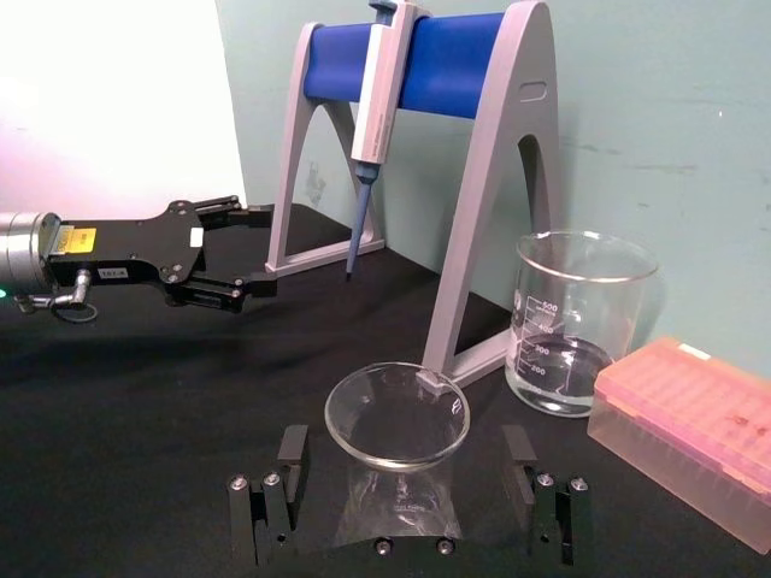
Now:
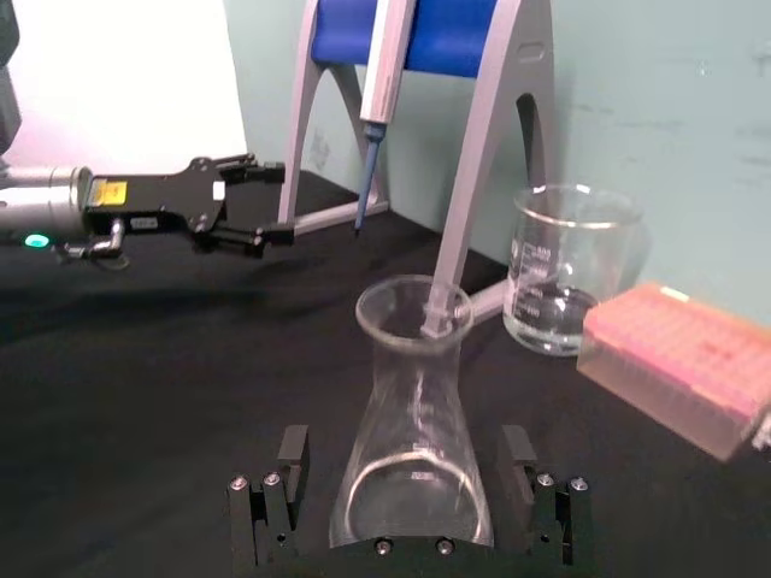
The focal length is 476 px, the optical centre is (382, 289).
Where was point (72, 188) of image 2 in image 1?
[33, 236]
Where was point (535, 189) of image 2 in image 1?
[539, 235]
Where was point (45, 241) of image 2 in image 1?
[2, 293]
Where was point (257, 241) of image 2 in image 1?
[236, 293]
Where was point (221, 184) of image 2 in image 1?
[199, 231]
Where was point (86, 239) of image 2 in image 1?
[49, 290]
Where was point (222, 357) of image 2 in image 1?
[197, 416]
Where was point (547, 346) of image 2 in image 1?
[554, 406]
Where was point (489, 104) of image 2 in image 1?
[489, 147]
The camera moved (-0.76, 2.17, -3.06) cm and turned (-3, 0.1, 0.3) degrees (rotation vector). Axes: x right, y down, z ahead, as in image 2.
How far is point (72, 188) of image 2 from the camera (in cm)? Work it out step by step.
In image 1: (33, 236)
Lens distortion: small
With the camera's turn undone = (33, 236) rotated by (3, -0.1, -0.3) degrees = (29, 212)
Shift in x = 29 - 72 = -43 px
Pixels from centre = 29 - 382 = -353 px
Depth = (focal length × move right - pixels from centre × move ahead) / shift = (476 × (-0.76) - (-353) × (-3.06)) / (-43) = (-361.76 - 1080.18) / (-43) = -1441.94 / (-43) = 33.5 cm
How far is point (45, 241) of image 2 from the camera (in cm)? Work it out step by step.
In image 1: (2, 293)
Lens distortion: small
With the camera's turn undone = (2, 293) rotated by (3, -0.1, -0.3) degrees = (0, 270)
Shift in x = 0 - 45 = -45 px
Pixels from centre = 0 - 382 = -382 px
Depth = (focal length × move right - pixels from centre × move ahead) / shift = (476 × (-0.76) - (-382) × (-3.06)) / (-45) = (-361.76 - 1168.92) / (-45) = -1530.68 / (-45) = 34.0 cm
